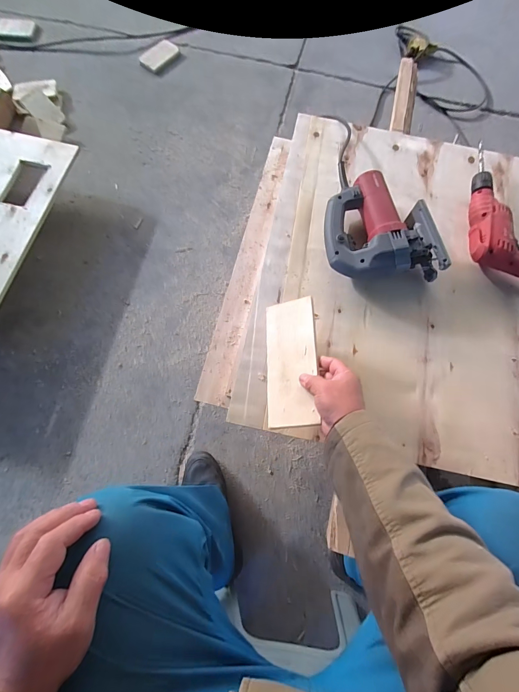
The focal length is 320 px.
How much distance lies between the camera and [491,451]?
0.588 m

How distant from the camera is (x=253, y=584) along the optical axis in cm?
72.6

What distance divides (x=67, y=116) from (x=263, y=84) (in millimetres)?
723

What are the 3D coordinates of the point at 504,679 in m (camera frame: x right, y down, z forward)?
(0.166, 0.226, 0.220)

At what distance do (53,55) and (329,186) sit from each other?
135.6cm

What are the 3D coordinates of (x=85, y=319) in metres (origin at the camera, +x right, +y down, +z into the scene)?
(-0.497, -0.075, 0.926)

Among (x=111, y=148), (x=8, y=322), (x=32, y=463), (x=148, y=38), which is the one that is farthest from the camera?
(x=148, y=38)

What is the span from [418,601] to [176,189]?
3.809ft

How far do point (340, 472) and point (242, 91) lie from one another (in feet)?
4.407

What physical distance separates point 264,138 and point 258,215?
0.472 m

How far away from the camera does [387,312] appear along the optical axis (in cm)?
66.3

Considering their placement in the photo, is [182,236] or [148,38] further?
[148,38]

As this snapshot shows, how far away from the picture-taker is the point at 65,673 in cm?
26.9

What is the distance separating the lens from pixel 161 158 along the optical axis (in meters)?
1.112

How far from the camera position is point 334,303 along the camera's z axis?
0.661 m

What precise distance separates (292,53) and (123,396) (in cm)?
141.6

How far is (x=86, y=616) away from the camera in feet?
0.894

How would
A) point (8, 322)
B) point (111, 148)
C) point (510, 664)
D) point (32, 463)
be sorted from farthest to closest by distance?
point (111, 148)
point (8, 322)
point (32, 463)
point (510, 664)

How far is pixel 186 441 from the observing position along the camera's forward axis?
821 mm

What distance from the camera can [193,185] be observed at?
107.9 centimetres

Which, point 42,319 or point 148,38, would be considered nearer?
point 42,319

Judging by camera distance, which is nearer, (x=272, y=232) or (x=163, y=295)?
(x=272, y=232)

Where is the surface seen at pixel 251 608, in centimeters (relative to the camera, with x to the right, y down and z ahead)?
(-1.7, 57.6, 71.3)
